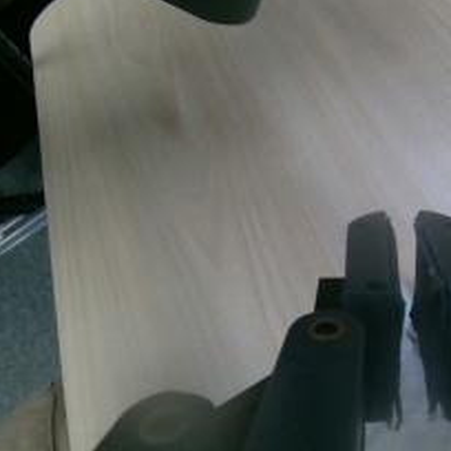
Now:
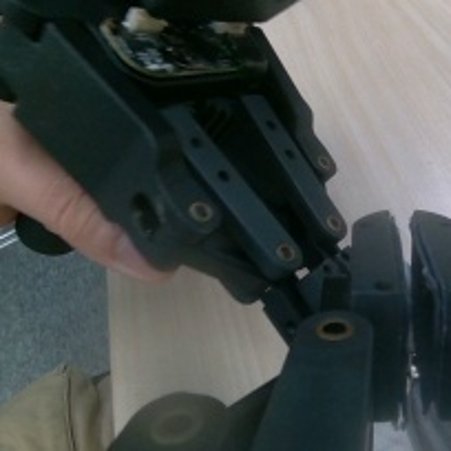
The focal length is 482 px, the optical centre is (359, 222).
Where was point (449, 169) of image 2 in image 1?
[443, 119]
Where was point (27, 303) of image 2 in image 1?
[39, 305]
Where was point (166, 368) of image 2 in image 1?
[128, 398]
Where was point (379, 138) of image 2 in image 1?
[354, 91]
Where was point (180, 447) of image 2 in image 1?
on the gripper
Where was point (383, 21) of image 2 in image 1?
out of view
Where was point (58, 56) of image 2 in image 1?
out of view
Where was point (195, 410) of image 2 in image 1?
on the gripper
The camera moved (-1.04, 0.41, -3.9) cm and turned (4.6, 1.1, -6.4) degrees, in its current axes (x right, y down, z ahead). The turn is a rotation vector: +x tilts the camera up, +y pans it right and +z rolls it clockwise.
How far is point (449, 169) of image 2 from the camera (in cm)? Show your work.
In image 1: (443, 119)
Lens distortion: small
Without the rotation = (443, 119) rotated by (-4.6, -1.1, 6.4) degrees = (441, 168)
Disparity in x = 441 − 449 = -8 px, too small to triangulate
Depth ≈ 21.3 cm
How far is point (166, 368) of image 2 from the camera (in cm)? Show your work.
In image 1: (128, 398)
Lens distortion: small
Without the rotation = (128, 398) rotated by (-4.6, -1.1, 6.4) degrees = (88, 416)
Disparity in x = 88 − 166 = -78 px
Pixels from centre = 88 − 359 = -271 px
Depth = (focal length × move right − pixels from centre × move ahead) ÷ disparity = (482 × (-1.04) − (-271) × (-3.9)) ÷ (-78) = (-501.28 − 1056.9) ÷ (-78) = -1558.18 ÷ (-78) = 20.0 cm
